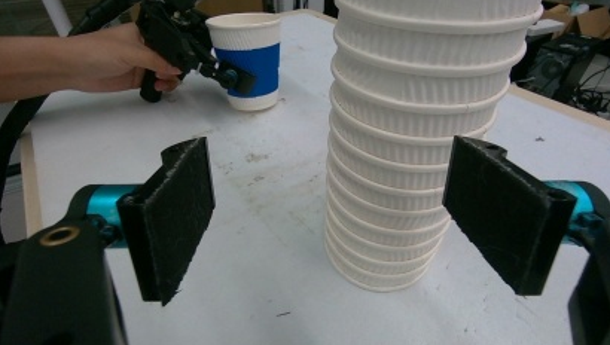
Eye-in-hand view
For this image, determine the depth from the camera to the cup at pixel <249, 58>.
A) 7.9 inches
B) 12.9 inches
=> B
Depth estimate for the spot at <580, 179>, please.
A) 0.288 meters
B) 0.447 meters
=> A
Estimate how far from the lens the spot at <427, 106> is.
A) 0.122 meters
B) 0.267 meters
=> A
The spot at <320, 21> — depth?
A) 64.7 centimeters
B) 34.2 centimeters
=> A
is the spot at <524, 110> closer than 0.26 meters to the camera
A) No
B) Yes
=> A
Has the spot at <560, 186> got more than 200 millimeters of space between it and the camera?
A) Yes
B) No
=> B
